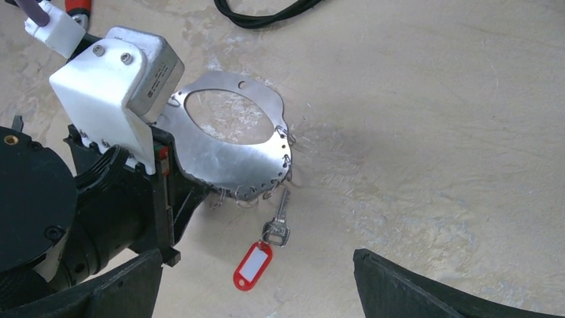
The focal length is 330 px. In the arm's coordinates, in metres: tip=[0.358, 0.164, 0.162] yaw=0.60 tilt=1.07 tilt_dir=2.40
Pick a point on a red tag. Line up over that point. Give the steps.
Red tag: at (256, 260)
Going straight down, the gripper lands at: (324, 252)
Offset right in the image ≈ -0.061 m
Offset up in the image ≈ -0.006 m
Image right, in the arm's axes = (cos(yaw), sin(yaw)) = (cos(0.60), sin(0.60)) = (0.825, 0.565)
Image up, in the arm's axes = (-sin(yaw), cos(yaw)) = (-0.565, 0.825)
Move = offset right × image right + offset up × image up = -0.061 × (0.825, 0.565) + (-0.006) × (-0.565, 0.825) = (-0.047, -0.039) m
Target = tip + move = (0.358, 0.164) + (-0.047, -0.039) = (0.311, 0.125) m
Distance to move = √((-0.047)² + (-0.039)²) = 0.061 m
Lined up before the move (within 0.02 m)? 0.061 ≥ 0.02, so no
